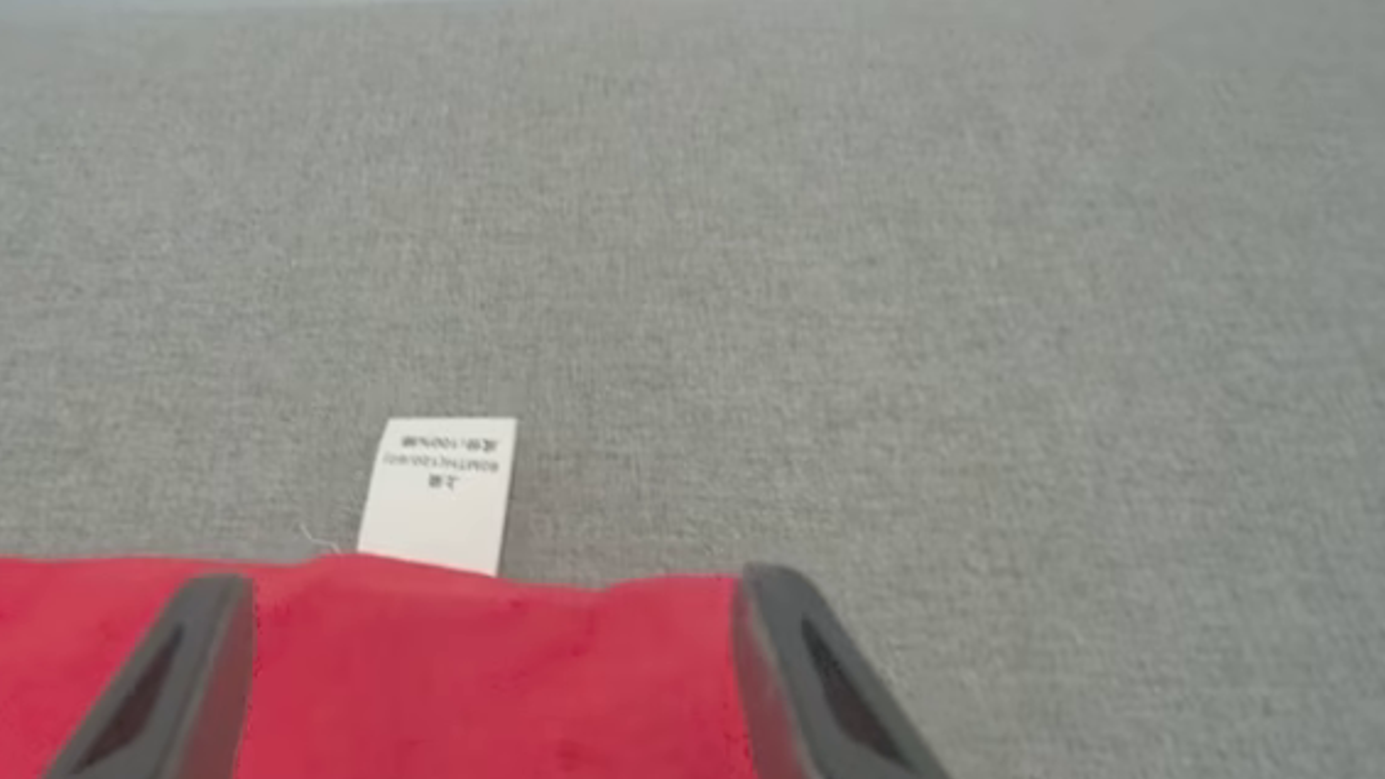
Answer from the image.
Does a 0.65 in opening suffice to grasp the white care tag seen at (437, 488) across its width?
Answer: no
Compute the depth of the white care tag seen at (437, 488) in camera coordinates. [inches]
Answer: 9.1 in
